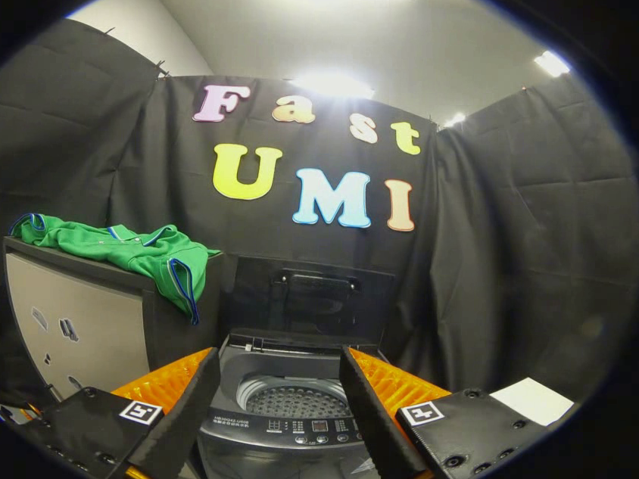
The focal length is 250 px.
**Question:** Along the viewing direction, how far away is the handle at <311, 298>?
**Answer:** 520 millimeters.

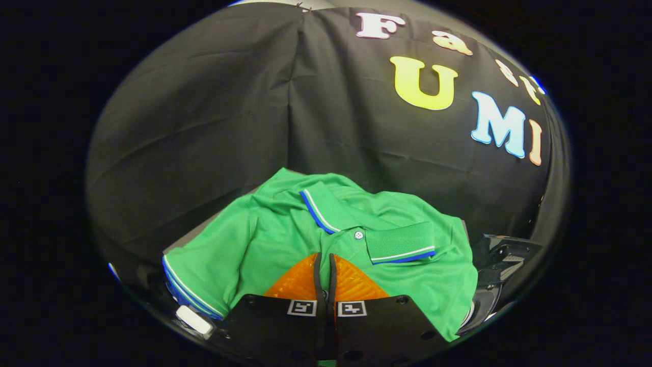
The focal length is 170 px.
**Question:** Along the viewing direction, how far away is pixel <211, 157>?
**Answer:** 500 millimeters.

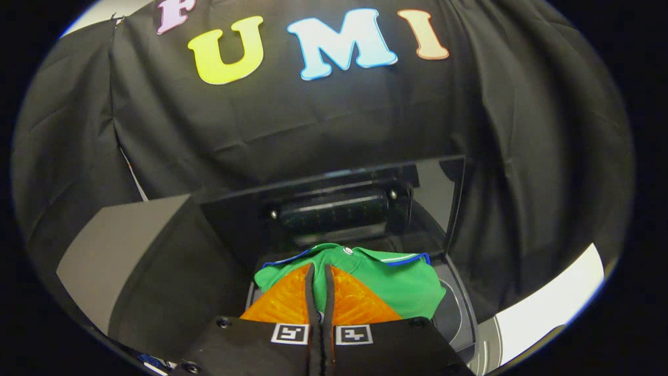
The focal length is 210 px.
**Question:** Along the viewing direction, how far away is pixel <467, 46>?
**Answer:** 556 millimeters.

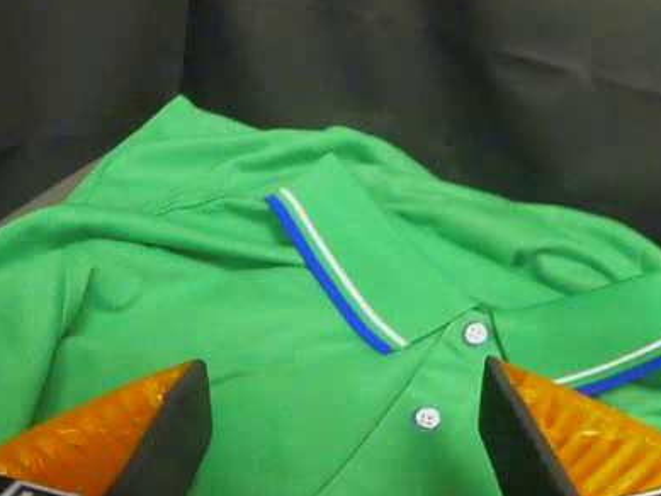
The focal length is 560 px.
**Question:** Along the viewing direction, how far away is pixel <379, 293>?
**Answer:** 217 millimeters.

